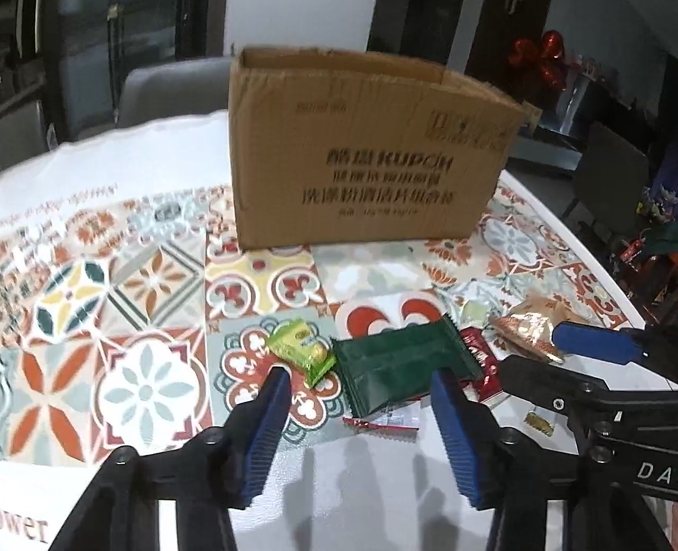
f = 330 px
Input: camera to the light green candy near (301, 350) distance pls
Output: 19 cm.
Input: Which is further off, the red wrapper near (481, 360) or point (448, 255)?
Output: Point (448, 255).
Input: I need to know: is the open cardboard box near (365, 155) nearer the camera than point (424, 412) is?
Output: No.
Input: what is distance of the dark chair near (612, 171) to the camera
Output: 97 cm.
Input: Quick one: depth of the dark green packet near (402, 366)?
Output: 18 cm.
